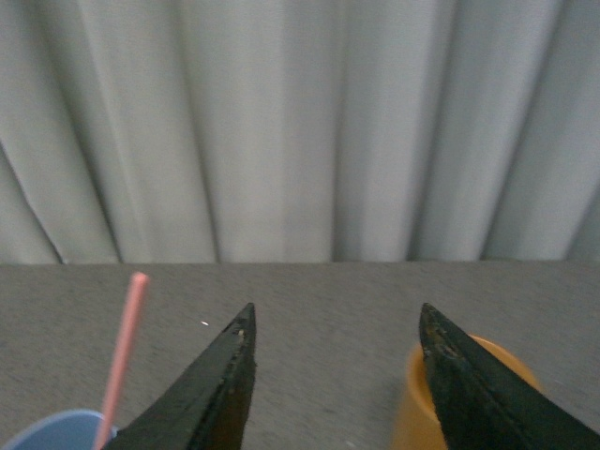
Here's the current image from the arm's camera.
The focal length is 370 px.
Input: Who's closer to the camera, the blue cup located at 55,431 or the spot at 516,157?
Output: The blue cup located at 55,431 is nearer.
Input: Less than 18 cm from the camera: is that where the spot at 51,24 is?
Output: no
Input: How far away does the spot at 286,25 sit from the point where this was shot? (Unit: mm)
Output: Somewhere near 372 mm.
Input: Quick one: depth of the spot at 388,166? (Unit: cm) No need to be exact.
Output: Somewhere near 48 cm.
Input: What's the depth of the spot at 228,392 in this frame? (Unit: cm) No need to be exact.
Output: It's roughly 7 cm from the lens.
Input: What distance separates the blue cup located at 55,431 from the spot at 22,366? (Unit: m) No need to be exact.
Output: About 0.23 m, straight-line.
